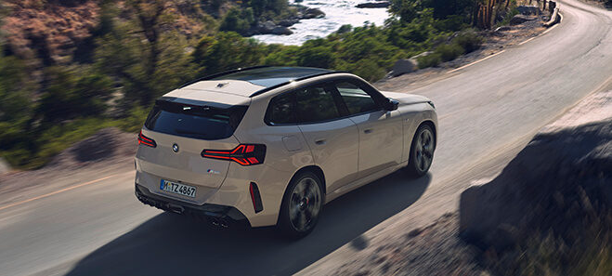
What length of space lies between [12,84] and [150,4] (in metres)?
4.79

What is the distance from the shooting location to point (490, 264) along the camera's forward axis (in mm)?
4005

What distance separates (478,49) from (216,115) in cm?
1923

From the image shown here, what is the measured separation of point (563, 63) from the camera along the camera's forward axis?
18.2m

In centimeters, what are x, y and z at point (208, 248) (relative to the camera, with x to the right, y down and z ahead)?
(-97, 110, 555)

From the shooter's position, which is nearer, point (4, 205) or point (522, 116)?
point (4, 205)

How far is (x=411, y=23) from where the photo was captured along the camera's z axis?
36037 mm

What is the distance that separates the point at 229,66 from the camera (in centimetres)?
1606

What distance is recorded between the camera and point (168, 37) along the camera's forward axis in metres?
14.2

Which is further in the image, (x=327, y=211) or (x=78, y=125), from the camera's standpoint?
(x=78, y=125)

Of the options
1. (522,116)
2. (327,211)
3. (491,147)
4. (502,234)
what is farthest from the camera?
(522,116)

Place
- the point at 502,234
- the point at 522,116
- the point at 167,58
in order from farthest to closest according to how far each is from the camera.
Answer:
the point at 167,58, the point at 522,116, the point at 502,234

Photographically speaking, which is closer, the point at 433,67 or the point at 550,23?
the point at 433,67

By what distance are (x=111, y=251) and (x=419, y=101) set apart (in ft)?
14.0

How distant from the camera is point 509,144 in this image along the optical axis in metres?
9.26

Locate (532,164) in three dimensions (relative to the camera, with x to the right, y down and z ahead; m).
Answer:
(2.02, 0.23, 4.96)

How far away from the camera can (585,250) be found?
3865mm

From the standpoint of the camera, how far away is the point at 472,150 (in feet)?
29.7

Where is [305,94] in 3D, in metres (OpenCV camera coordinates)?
(-0.01, -0.46, 5.85)

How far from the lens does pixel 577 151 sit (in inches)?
187

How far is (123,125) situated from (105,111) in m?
1.40

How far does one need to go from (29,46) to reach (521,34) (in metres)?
23.7

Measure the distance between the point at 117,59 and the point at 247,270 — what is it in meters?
9.51
